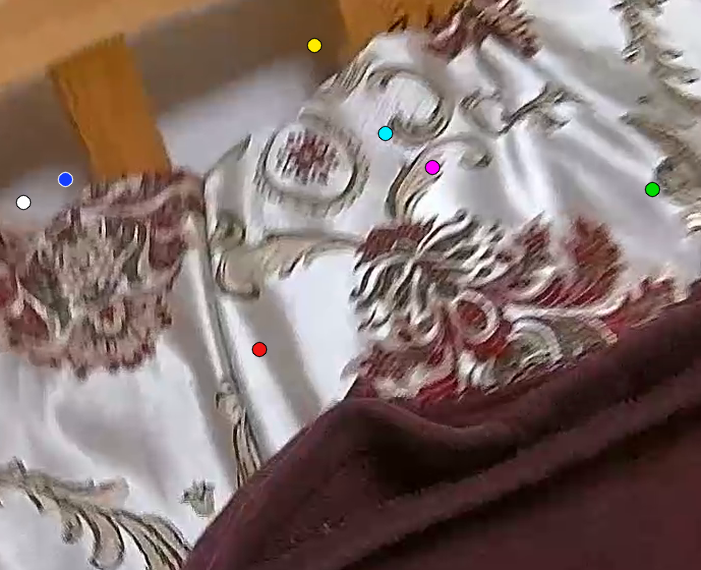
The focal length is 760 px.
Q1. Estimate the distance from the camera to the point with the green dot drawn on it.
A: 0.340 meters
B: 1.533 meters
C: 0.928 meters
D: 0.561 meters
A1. A

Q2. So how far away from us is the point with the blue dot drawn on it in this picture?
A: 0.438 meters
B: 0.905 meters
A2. A

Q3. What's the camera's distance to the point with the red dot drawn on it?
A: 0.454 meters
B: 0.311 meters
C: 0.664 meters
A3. B

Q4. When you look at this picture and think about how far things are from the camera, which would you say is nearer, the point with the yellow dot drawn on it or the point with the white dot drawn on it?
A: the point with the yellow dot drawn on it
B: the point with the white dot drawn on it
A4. B

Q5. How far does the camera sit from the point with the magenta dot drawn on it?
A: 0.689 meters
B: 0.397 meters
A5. B

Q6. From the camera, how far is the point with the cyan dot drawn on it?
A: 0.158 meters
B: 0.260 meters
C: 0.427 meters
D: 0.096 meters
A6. C

